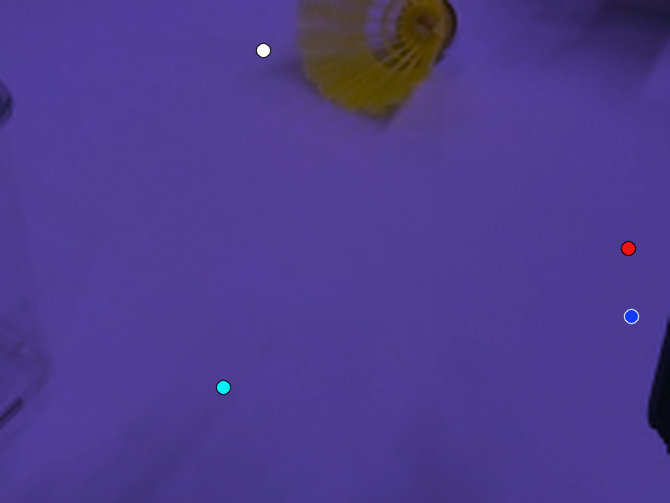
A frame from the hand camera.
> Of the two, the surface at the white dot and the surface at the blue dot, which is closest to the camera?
The surface at the blue dot
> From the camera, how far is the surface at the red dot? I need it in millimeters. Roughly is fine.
244 mm
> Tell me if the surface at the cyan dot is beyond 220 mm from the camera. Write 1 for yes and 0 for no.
0
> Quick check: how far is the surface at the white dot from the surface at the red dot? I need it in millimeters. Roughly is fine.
174 mm
